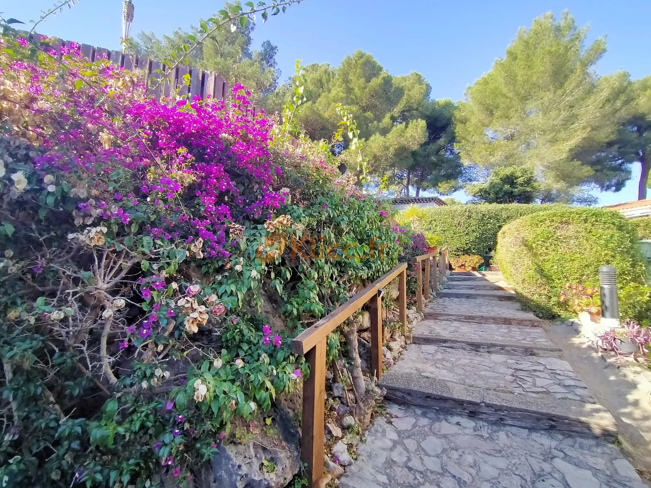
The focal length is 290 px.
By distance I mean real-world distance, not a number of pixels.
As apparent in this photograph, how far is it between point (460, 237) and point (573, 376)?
7.51m

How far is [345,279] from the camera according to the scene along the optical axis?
2.51m

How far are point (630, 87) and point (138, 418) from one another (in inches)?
757

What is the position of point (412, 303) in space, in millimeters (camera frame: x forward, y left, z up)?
(4324, -1311, -894)

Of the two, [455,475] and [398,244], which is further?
[398,244]

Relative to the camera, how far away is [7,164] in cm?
120

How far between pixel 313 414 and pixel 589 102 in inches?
642

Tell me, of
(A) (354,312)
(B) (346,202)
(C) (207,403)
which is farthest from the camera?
(B) (346,202)

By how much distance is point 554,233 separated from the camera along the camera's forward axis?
3.99 metres

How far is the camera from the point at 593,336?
3.21m

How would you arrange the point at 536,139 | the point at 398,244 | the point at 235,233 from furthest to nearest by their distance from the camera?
the point at 536,139 → the point at 398,244 → the point at 235,233

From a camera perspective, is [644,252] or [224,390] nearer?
[224,390]

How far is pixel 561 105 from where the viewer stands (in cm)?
1215

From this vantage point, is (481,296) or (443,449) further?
(481,296)

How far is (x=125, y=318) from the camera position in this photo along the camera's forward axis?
151 cm

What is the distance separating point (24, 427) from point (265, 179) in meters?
1.65

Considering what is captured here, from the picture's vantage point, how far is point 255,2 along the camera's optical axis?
165 cm

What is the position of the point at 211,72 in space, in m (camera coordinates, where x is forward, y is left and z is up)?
(3.01, 1.19, 1.79)

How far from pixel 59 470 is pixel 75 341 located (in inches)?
18.9

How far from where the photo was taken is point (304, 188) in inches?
92.3

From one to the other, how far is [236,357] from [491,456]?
172cm

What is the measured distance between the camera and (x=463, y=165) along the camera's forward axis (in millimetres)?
15448

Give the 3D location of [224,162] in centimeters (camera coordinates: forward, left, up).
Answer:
(197, 70, 56)
